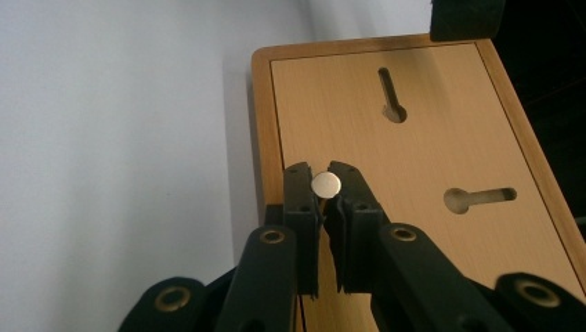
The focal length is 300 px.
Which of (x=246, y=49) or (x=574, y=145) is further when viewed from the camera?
(x=574, y=145)

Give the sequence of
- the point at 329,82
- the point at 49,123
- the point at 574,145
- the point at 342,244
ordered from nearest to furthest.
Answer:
the point at 342,244 < the point at 49,123 < the point at 329,82 < the point at 574,145

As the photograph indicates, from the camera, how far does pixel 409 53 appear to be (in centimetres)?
13.4

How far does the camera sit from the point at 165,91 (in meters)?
0.128

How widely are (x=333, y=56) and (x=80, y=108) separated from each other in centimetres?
10.1

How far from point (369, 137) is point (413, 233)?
0.053 meters

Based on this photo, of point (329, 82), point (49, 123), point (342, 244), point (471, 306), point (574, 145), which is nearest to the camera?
point (471, 306)

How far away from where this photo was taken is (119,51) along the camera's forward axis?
122 millimetres

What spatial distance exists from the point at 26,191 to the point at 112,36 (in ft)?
0.228

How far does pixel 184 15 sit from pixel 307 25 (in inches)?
3.49

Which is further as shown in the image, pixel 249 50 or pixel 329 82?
pixel 249 50

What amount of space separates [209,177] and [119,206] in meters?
0.035

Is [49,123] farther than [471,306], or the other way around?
[49,123]

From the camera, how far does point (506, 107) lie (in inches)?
4.74

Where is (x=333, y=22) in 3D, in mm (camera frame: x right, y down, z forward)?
(31, -108, 227)

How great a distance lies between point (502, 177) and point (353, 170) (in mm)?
55

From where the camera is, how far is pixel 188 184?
119 mm

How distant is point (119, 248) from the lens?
0.322ft

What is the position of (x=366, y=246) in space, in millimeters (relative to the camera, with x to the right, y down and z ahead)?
(18, 20, 73)

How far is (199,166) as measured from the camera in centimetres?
12.4

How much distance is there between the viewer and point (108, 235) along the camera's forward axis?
0.098 meters

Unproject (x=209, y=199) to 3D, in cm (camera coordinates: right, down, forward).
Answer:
(-3.4, 1.4, 12.2)

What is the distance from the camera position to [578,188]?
57.86 inches
